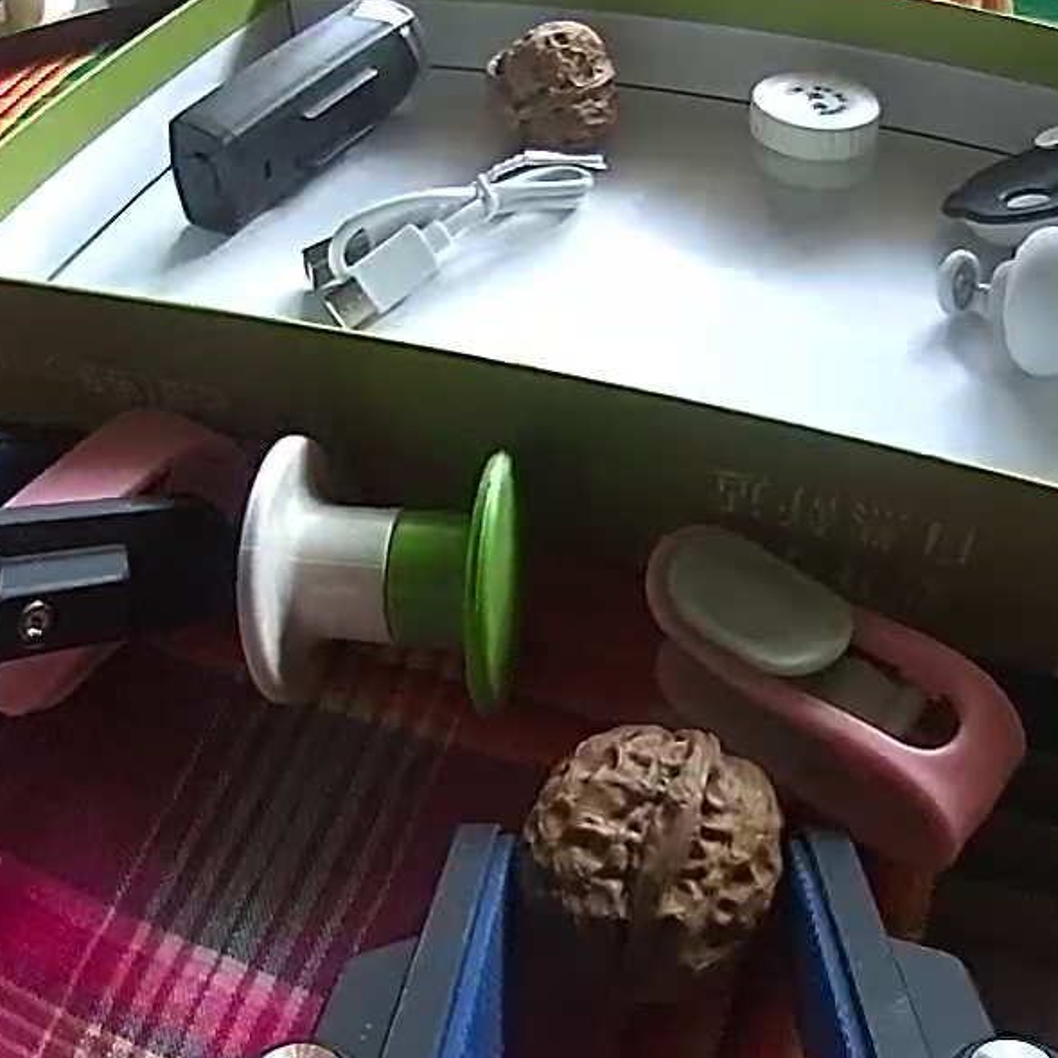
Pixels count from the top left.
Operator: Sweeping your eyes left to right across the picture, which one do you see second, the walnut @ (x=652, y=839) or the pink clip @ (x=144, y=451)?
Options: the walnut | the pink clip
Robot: the walnut
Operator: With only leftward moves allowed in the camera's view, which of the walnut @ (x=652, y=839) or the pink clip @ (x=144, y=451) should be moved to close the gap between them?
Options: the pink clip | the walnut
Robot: the walnut
